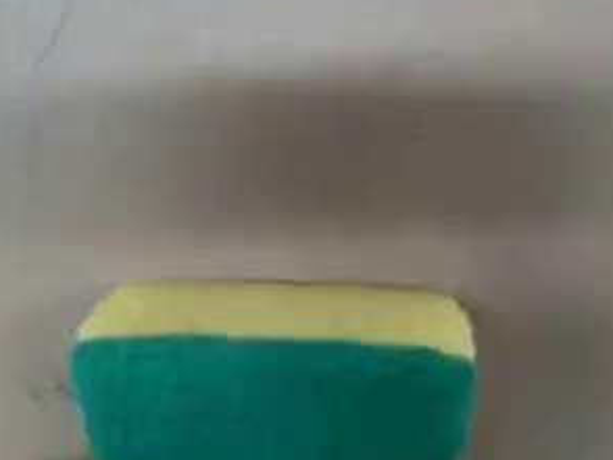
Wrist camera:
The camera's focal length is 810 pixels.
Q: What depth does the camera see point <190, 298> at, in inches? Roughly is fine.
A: 6 inches
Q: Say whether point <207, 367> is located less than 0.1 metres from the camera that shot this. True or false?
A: false
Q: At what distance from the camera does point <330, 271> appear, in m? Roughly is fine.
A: 0.15 metres
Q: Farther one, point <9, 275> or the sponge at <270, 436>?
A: point <9, 275>
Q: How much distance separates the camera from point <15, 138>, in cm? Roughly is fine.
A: 15 centimetres
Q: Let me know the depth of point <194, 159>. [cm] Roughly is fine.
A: 15 centimetres
